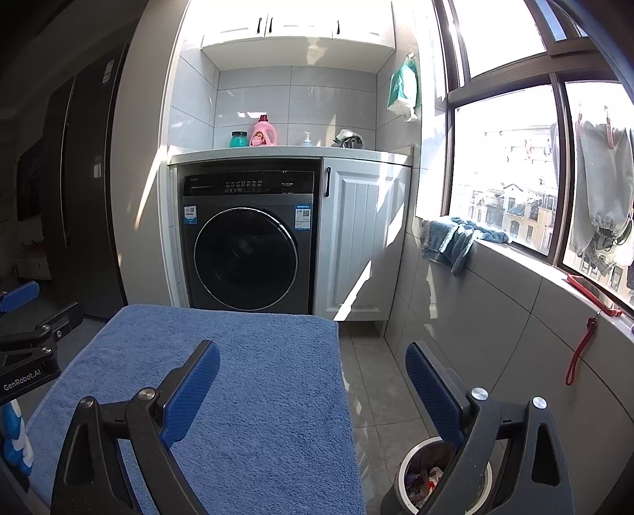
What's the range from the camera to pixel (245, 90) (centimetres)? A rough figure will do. about 128 cm
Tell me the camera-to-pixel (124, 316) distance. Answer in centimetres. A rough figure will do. about 52 cm
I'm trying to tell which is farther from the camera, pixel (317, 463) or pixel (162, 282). pixel (162, 282)
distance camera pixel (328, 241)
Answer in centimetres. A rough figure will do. about 108 cm
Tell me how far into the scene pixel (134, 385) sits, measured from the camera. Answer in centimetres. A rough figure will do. about 33 cm
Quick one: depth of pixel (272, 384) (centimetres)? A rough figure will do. about 39 cm
